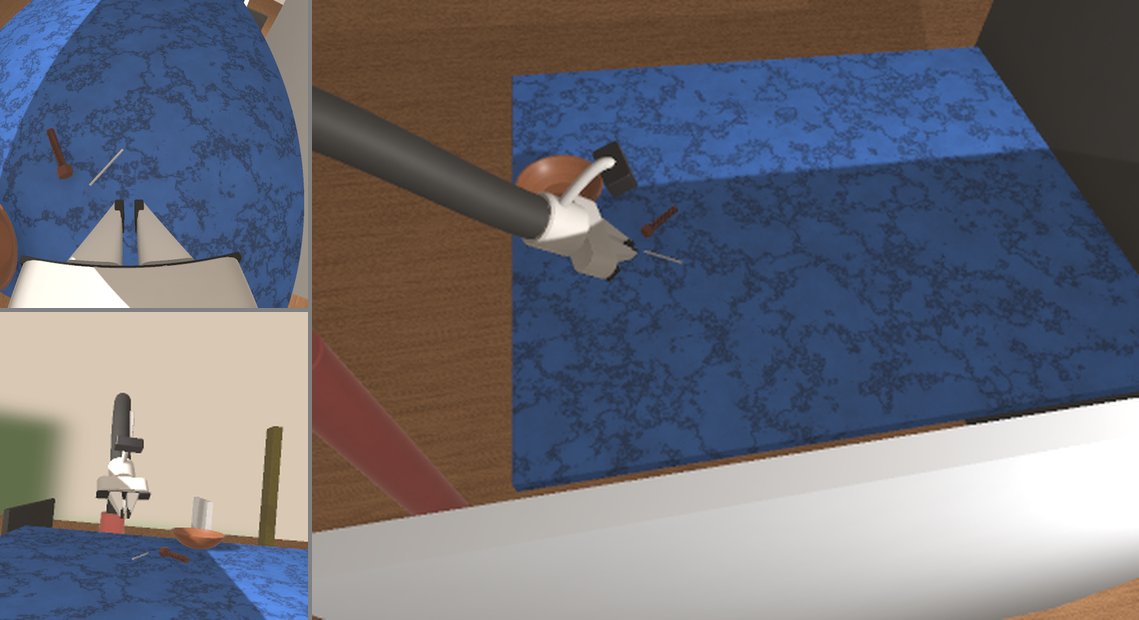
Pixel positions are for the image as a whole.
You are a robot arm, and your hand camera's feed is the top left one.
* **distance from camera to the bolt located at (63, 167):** 199 millimeters.
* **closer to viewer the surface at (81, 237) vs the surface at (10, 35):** The surface at (81, 237).
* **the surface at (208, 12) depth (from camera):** 396 millimeters.
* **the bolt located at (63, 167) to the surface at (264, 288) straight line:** 325 millimeters.
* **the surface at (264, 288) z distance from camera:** 181 millimeters.
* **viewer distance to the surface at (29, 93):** 254 millimeters.
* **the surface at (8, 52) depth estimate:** 292 millimeters.
